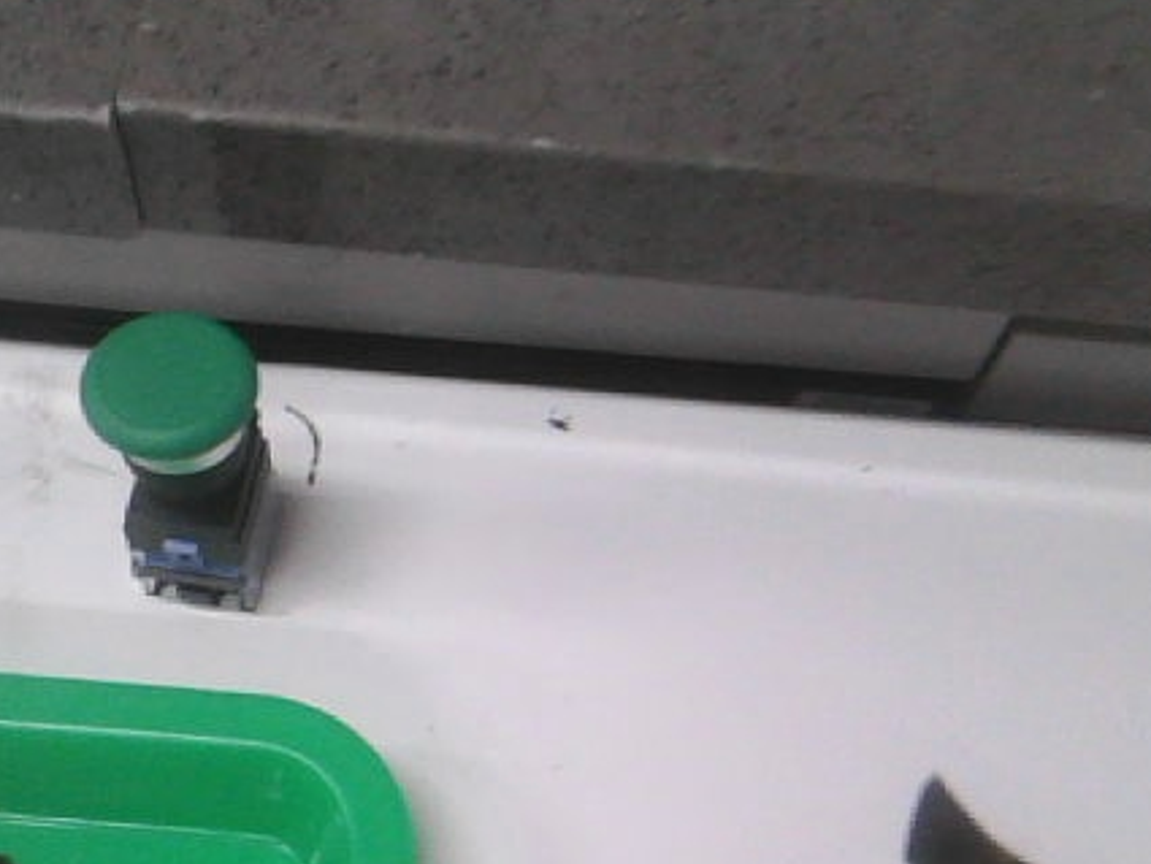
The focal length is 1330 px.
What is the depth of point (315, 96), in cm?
30.1
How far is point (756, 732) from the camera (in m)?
0.328
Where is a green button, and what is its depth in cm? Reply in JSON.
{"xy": [169, 380], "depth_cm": 28.3}
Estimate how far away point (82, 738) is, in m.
0.288
